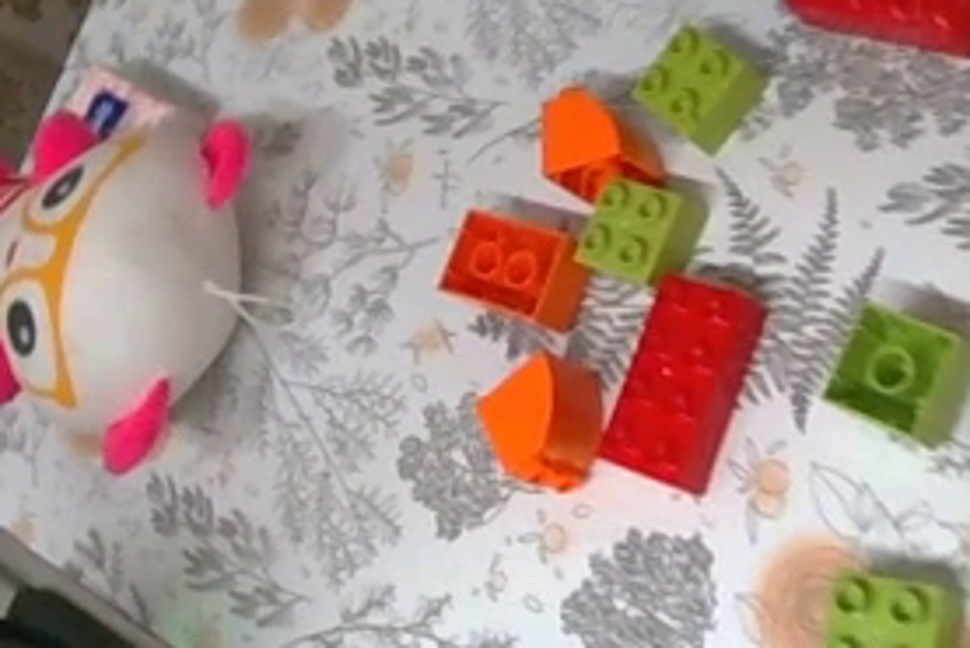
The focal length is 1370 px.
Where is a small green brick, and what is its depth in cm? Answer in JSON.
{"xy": [705, 89], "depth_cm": 45.7}
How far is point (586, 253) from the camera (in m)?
0.459
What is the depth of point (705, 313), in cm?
42.9
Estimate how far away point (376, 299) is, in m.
0.539
